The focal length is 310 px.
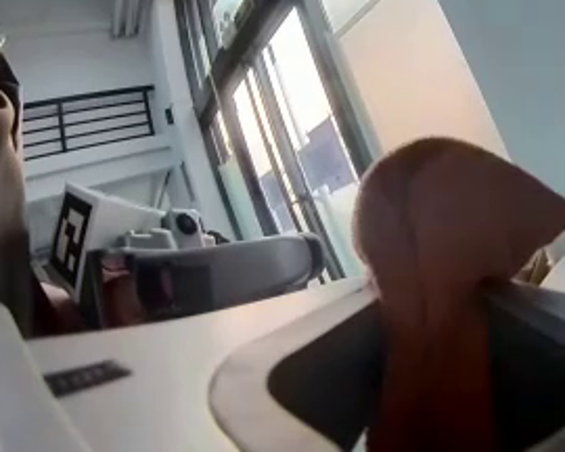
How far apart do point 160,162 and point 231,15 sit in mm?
2391

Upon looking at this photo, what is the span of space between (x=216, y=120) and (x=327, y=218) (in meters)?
2.115

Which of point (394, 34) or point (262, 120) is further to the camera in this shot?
point (262, 120)

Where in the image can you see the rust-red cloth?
(455,220)

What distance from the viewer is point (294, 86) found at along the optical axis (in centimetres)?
206.1

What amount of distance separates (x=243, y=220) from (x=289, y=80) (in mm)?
1833

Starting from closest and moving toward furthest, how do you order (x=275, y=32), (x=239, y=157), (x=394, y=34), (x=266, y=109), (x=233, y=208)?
1. (x=394, y=34)
2. (x=275, y=32)
3. (x=266, y=109)
4. (x=239, y=157)
5. (x=233, y=208)

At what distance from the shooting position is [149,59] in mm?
4641

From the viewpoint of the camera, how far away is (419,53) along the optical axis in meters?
1.141

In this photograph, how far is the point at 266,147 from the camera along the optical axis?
2.510 metres

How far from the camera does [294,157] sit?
2287 mm

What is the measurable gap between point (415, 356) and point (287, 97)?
2.269 metres

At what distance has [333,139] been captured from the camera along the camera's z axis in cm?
182.9

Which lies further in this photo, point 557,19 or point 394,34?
point 394,34

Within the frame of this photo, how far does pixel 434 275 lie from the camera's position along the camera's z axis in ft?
0.292

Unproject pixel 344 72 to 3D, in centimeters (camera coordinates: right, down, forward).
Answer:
(29.1, -82.5, 158.6)

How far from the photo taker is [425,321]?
92mm

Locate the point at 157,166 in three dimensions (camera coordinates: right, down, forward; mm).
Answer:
(-1647, -697, 4388)
